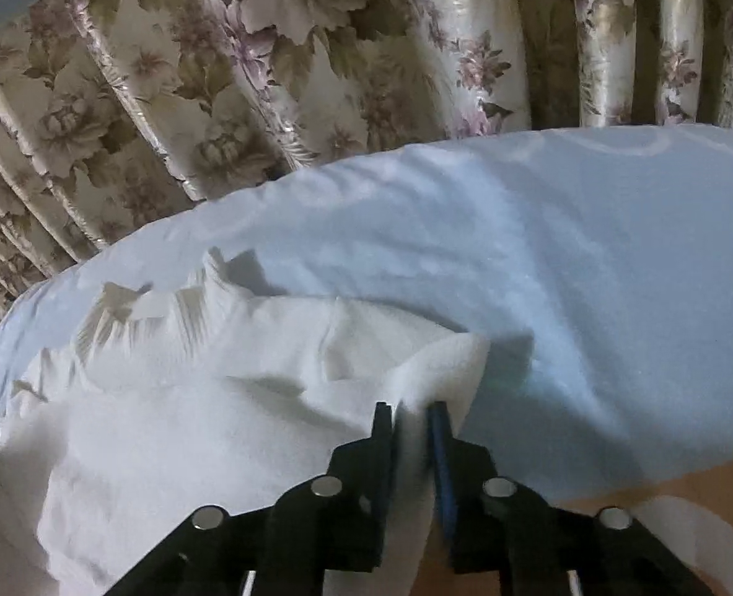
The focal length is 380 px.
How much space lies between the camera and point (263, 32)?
29.4 centimetres

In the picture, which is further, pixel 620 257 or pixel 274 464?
pixel 620 257

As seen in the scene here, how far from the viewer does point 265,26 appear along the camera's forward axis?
290mm

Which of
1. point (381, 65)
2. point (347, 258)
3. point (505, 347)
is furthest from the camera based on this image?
point (381, 65)

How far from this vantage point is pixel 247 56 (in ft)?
1.04

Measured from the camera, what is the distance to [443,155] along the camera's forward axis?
23.7 centimetres

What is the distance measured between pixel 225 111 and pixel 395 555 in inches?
21.96

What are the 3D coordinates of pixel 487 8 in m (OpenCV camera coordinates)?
(0.099, -0.262, 0.256)

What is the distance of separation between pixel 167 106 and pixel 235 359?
0.44 meters

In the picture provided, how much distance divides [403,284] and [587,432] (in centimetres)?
10.8

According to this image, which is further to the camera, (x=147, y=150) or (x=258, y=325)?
(x=147, y=150)

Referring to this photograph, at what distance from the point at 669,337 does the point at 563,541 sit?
0.11 metres

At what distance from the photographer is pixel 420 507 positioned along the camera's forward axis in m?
0.10

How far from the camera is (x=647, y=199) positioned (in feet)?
0.54

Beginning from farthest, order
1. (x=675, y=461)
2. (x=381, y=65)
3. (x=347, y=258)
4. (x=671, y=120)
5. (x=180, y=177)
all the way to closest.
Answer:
(x=180, y=177), (x=381, y=65), (x=671, y=120), (x=347, y=258), (x=675, y=461)

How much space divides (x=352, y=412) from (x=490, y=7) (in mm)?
345

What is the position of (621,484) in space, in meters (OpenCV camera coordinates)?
(0.086, 0.064, 0.098)

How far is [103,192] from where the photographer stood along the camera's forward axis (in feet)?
1.69

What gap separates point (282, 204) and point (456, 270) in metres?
0.15

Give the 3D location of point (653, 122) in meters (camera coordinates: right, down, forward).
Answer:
(0.315, -0.207, 0.307)

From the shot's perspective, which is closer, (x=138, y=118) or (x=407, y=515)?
(x=407, y=515)

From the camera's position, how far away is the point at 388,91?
42.6 centimetres

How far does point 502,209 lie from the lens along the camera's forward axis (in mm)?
192
